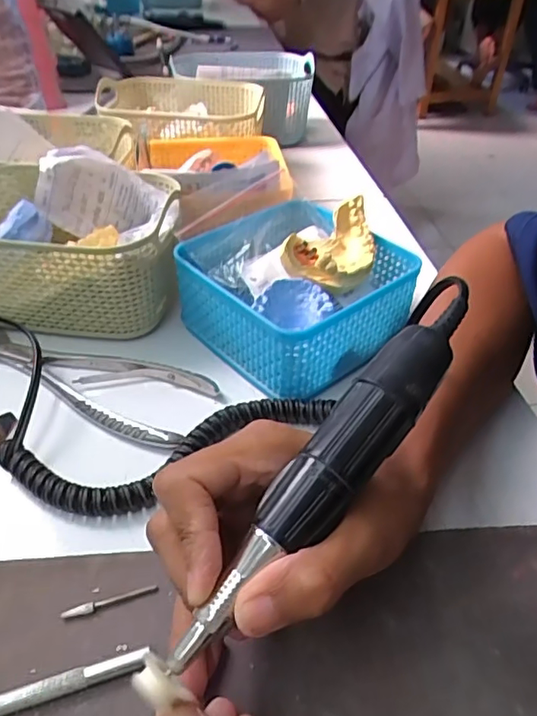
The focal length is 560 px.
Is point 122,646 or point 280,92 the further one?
point 280,92

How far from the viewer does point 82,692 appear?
0.234 m

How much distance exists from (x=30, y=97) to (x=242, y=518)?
645mm

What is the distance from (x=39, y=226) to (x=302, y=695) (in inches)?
14.22

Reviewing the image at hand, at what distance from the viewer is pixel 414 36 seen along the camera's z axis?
5.110 ft

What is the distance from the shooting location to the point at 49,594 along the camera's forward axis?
10.41 inches

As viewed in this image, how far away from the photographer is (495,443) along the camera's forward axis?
342mm

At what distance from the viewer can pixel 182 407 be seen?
37.0 cm

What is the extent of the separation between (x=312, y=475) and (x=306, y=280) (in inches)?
7.87

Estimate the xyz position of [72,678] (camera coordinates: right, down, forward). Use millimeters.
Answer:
(-82, 134, 233)

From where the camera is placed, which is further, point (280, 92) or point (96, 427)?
point (280, 92)

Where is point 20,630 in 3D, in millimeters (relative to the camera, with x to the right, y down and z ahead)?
(-112, 124, 253)

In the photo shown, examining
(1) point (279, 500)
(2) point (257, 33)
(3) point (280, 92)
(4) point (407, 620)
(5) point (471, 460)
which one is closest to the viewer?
(1) point (279, 500)

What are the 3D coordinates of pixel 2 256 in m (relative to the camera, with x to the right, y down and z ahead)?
(-0.172, -0.066, 0.362)

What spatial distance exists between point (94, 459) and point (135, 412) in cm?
4.3

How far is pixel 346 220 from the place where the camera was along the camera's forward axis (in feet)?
1.326

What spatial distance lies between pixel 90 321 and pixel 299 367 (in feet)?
0.514

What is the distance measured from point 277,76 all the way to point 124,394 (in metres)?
0.435

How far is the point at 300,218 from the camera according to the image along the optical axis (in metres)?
0.436

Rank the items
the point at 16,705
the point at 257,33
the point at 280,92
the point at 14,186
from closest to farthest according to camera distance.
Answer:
the point at 16,705, the point at 14,186, the point at 280,92, the point at 257,33

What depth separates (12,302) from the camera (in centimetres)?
39.3

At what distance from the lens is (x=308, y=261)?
38.7 cm

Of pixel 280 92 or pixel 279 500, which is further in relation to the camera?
pixel 280 92
